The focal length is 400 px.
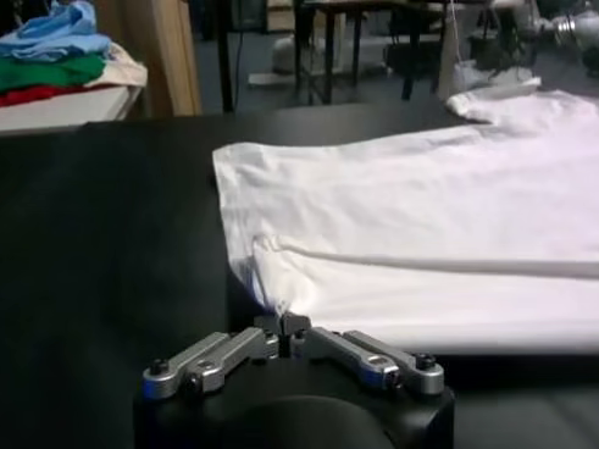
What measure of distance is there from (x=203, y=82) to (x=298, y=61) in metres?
0.919

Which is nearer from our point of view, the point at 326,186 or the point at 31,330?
the point at 31,330

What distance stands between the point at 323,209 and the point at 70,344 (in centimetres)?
22.9

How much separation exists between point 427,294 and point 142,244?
0.236m

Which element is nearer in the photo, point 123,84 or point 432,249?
point 432,249

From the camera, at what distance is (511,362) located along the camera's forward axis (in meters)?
0.271

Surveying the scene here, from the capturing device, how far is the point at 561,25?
1.541 metres

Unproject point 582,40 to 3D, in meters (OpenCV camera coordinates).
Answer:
(1.008, -0.657, 1.524)

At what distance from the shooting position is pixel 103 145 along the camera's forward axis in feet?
1.706

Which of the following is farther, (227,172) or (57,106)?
(57,106)

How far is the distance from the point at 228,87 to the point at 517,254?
1.311 metres

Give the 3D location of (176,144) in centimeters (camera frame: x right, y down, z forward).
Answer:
(-16.3, -10.5, 51.8)

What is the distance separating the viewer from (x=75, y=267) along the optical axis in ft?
1.027

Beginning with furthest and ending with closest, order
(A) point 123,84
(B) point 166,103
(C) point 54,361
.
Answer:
(B) point 166,103 → (A) point 123,84 → (C) point 54,361

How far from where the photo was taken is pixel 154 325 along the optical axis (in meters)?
0.267

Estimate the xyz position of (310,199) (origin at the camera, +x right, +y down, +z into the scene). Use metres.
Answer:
(0.009, -0.023, 0.380)

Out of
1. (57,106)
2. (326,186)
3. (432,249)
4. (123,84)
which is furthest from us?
(123,84)

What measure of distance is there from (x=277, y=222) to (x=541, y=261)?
0.202 meters

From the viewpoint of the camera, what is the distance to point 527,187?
408 millimetres

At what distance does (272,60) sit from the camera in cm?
397.9

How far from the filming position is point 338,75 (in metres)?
3.679

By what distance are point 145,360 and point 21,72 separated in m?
0.714

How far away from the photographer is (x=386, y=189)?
0.399 metres
